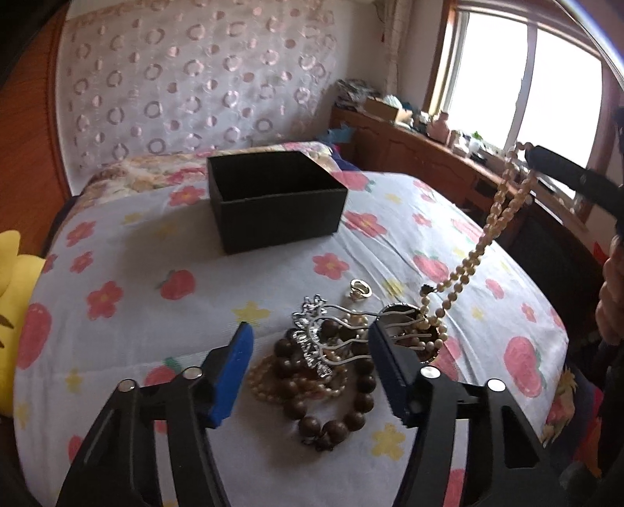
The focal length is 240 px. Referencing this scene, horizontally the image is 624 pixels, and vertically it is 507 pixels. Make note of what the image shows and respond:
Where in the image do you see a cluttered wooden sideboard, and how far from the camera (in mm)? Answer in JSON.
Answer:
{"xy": [421, 156], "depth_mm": 1333}

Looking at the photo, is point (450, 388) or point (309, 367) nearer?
point (450, 388)

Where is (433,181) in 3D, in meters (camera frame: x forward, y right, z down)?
(1.321, 0.768, -0.530)

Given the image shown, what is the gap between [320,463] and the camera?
106mm

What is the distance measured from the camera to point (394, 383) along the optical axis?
7.6 cm

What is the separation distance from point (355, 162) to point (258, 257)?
1.934 m

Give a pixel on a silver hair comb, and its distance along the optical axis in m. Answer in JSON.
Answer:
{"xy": [316, 335], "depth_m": 0.151}

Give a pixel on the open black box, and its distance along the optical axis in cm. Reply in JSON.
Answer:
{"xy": [277, 199], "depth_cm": 20.2}

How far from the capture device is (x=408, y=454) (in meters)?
0.111

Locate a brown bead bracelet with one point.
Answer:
[332,425]

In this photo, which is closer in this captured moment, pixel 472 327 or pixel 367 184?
pixel 472 327

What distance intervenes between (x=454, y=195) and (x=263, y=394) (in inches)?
58.05

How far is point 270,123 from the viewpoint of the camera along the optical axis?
1808 millimetres

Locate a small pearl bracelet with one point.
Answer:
(269, 384)

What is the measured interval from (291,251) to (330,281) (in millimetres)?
52

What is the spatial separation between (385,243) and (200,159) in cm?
118.1

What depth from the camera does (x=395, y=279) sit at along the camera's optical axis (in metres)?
0.231

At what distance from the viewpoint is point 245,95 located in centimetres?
154.4

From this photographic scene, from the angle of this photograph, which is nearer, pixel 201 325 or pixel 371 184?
pixel 201 325

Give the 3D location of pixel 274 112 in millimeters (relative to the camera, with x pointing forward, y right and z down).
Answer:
(1753, -321, -1319)

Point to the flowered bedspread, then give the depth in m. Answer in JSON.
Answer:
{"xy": [117, 242], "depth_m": 0.207}

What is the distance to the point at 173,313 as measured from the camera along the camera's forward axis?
0.164m

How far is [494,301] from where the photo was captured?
229 millimetres
